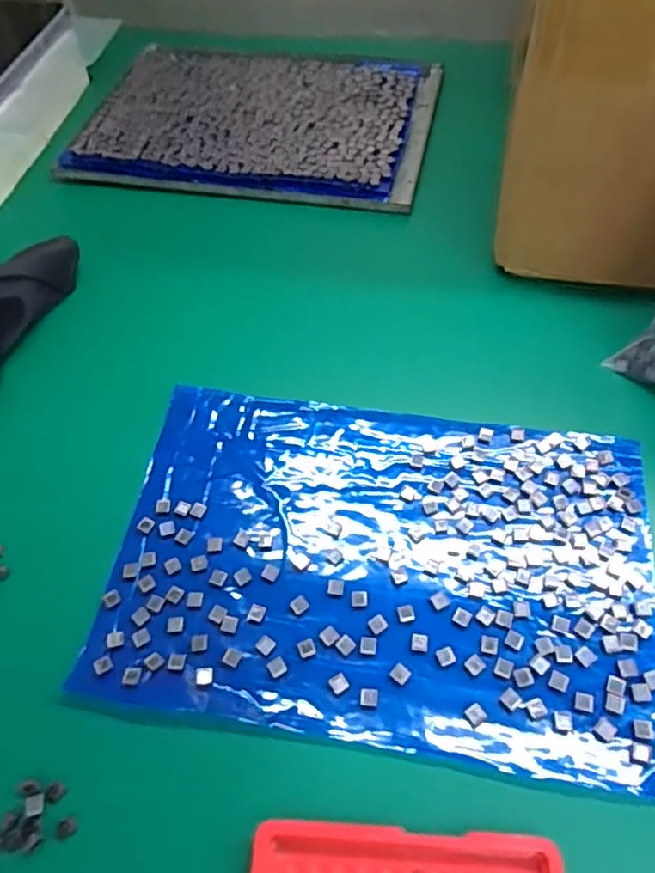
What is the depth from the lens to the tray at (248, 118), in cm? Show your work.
Edges: (95, 109), (427, 142)
Physical size across the line of sight ≈ 24.4 cm
Size in pixels = √((427 − 95)² + (142 − 109)²) = 334 px
Focal length ≈ 620 px
Distance from the camera = focal length × physical size ÷ size in pixels = 620 × 24.4 ÷ 334 = 45.3 cm
